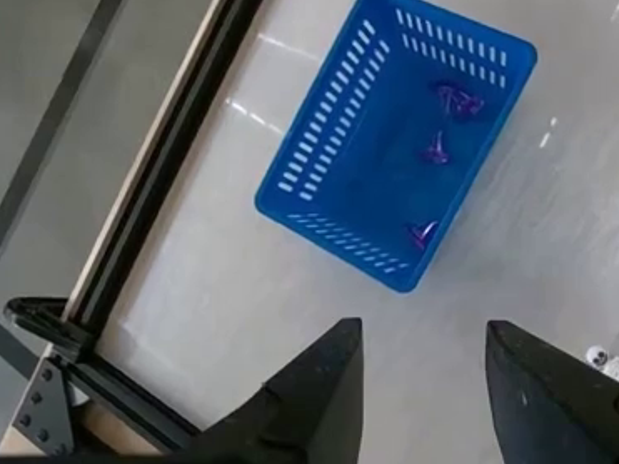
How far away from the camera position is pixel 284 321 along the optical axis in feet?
1.259

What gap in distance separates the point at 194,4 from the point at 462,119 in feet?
4.430

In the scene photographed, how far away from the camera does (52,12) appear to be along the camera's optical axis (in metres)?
1.732

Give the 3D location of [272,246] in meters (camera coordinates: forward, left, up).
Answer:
(0.394, 0.025, -0.010)

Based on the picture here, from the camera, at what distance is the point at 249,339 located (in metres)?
0.393

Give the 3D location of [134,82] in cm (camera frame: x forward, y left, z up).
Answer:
(156.9, 47.6, 41.1)

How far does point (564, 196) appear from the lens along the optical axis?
316mm

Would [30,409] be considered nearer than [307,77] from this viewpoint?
No

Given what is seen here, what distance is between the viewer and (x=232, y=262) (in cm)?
40.6

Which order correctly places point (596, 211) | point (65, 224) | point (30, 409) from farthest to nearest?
point (65, 224)
point (30, 409)
point (596, 211)

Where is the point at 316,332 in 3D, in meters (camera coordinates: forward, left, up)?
(0.373, -0.005, -0.070)

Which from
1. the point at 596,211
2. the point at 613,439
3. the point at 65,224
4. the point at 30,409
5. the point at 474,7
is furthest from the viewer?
the point at 65,224

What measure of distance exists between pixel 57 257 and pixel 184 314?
4.403 feet

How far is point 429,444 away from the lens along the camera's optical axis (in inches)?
13.11

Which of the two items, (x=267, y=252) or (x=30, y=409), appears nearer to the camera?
(x=267, y=252)

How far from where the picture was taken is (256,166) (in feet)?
1.337

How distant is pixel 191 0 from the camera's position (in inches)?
59.84

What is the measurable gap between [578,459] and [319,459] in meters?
0.032

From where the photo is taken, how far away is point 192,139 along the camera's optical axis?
43.0cm

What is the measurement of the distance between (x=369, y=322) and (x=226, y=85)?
211 mm

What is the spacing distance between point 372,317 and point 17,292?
1580 mm

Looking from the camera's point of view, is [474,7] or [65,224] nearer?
[474,7]

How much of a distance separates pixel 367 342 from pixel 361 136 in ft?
0.459
